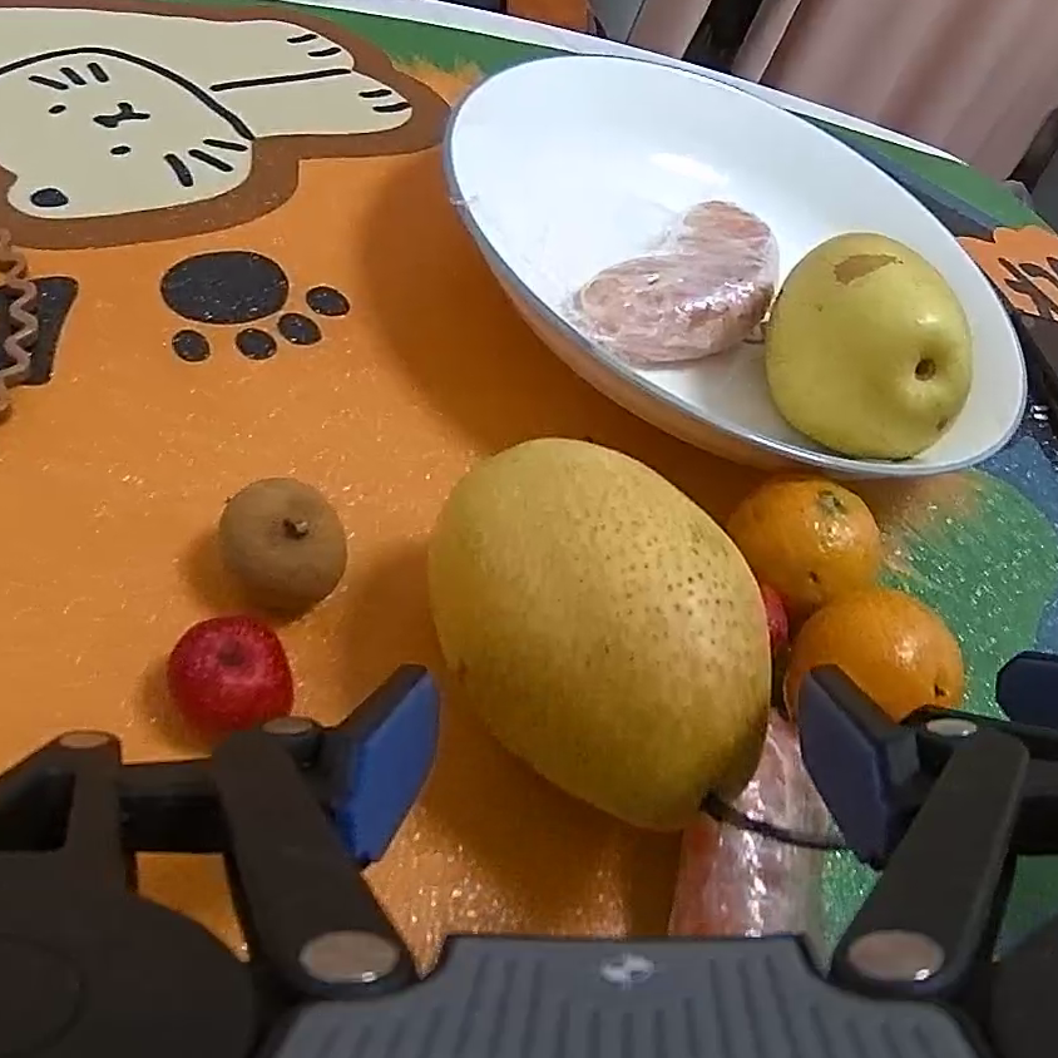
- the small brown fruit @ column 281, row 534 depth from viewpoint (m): 0.177
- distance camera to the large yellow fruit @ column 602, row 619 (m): 0.157
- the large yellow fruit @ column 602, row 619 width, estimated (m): 0.074
